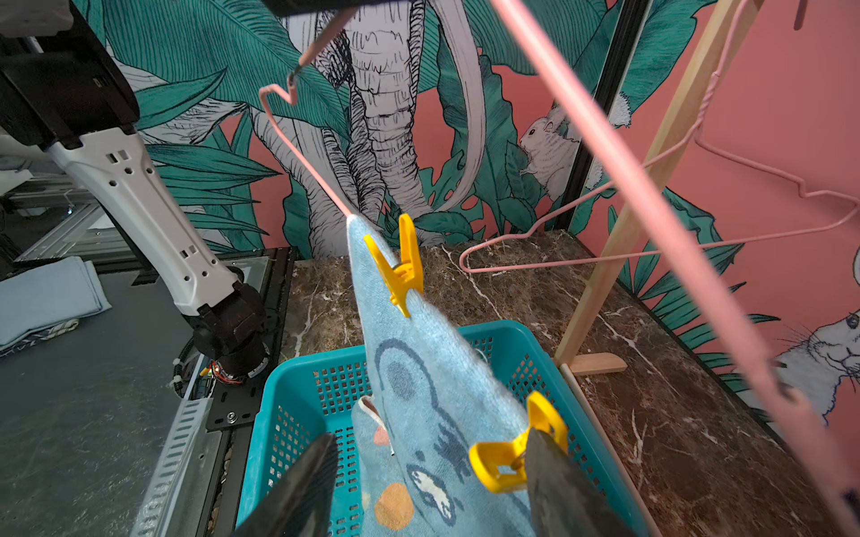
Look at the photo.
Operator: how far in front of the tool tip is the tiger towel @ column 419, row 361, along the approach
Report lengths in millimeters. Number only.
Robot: 69
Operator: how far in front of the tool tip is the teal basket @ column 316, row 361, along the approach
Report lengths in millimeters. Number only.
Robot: 231
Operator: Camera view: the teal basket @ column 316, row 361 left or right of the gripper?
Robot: left
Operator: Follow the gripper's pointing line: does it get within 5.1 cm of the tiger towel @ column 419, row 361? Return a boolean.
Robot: true
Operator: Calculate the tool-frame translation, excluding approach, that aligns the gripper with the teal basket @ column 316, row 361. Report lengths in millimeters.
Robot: left 140, down 172
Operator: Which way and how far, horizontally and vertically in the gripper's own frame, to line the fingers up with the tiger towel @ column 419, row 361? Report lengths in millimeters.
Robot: left 5, down 28
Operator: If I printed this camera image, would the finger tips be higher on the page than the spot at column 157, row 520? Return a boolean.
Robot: true
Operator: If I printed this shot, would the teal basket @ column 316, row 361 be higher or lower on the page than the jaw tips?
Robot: higher
